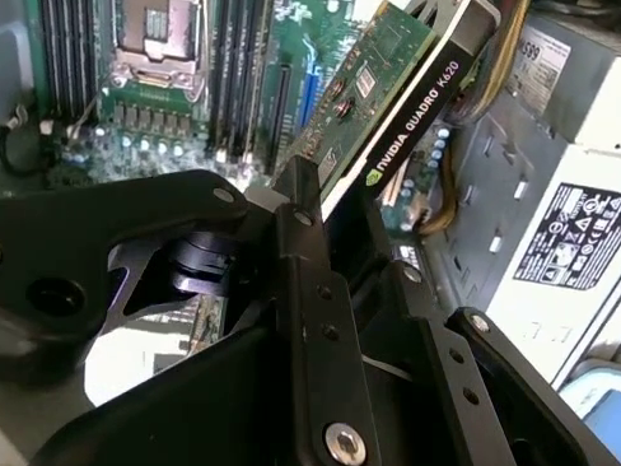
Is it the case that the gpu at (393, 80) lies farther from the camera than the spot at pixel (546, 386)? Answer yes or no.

yes

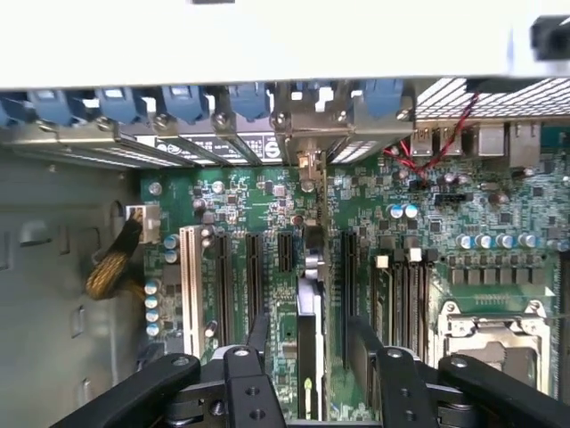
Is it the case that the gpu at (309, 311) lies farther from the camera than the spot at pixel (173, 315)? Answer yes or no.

no

